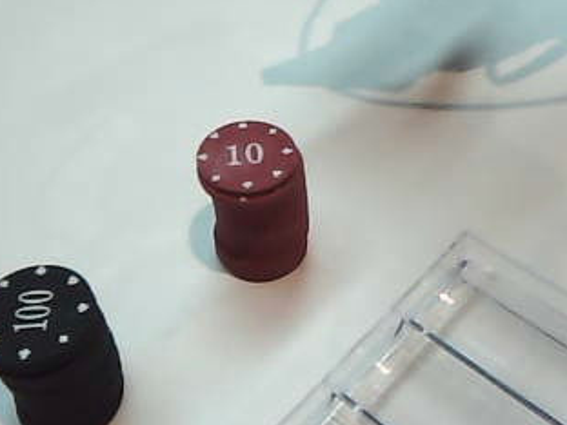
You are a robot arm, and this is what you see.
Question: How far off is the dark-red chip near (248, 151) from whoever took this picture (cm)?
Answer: roughly 31.5 centimeters

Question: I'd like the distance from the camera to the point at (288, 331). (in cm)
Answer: roughly 32.3 centimeters

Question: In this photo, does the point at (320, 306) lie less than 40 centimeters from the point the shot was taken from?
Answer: yes

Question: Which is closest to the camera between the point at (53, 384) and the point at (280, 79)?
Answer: the point at (53, 384)

